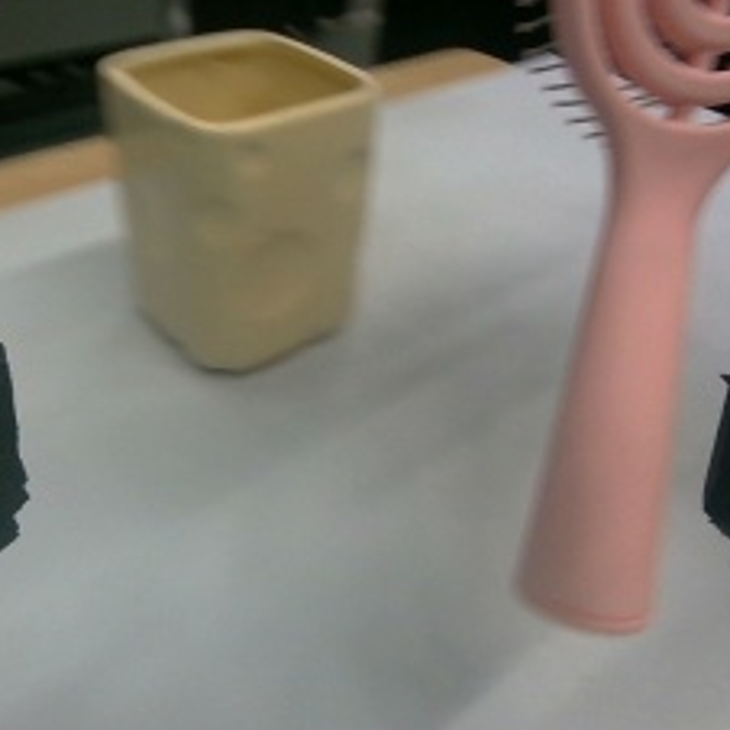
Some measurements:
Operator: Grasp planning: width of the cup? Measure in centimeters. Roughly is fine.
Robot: around 10 cm
